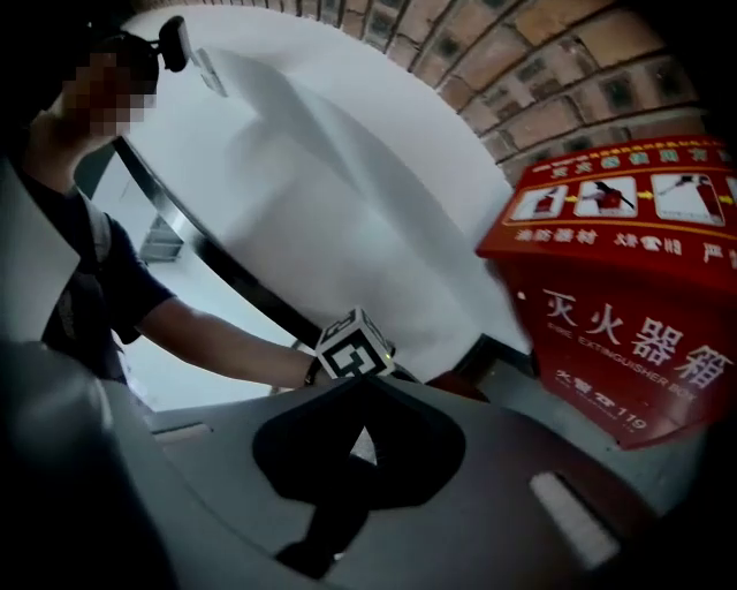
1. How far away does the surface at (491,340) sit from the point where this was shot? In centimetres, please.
Somewhere near 52.7 cm.
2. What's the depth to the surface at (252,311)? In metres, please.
Its depth is about 0.446 m.
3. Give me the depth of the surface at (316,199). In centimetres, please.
37.5 cm, roughly.
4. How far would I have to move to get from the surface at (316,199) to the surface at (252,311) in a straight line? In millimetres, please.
~352 mm
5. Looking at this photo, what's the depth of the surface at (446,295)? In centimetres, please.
The camera is 49.4 cm from the surface at (446,295).
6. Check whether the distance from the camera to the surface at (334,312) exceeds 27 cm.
Yes.
